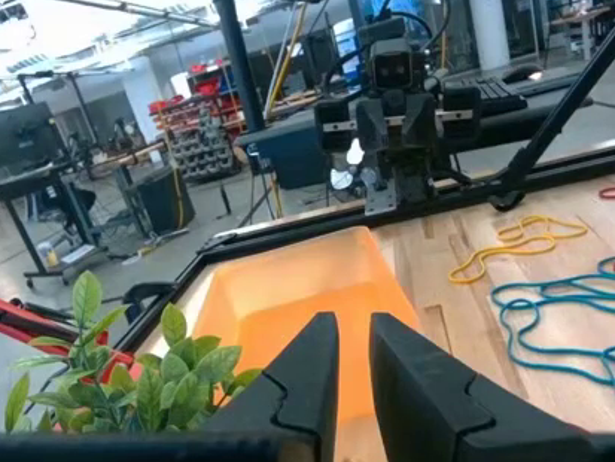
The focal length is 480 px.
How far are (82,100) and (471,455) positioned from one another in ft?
14.366

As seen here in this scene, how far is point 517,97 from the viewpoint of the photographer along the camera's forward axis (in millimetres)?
836

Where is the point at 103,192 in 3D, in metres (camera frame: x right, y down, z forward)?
(-1.614, -0.298, 3.824)

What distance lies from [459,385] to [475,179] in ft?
1.766

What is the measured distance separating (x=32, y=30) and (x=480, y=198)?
4222mm

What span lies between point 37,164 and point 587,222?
383.8 centimetres

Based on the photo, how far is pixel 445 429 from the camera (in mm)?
61

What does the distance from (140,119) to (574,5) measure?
3.381 metres

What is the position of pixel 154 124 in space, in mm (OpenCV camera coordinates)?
(-1232, -852, 3906)

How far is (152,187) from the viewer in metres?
3.517

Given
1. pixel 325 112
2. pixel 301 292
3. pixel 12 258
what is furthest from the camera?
pixel 12 258

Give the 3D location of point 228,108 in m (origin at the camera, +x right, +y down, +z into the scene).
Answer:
(-0.634, -0.983, 3.912)

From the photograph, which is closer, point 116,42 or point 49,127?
point 49,127

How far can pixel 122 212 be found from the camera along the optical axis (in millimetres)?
3724

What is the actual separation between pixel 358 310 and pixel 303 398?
0.341 metres

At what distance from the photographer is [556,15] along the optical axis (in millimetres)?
3404

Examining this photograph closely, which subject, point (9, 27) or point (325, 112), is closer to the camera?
point (325, 112)

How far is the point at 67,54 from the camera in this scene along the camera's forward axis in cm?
384.7

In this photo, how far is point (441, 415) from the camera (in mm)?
63

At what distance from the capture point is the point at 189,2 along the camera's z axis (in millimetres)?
3901

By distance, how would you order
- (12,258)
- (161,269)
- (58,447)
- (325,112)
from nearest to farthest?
(58,447) < (325,112) < (161,269) < (12,258)

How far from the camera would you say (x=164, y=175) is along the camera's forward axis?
3557 mm

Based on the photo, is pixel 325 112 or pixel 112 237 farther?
pixel 112 237
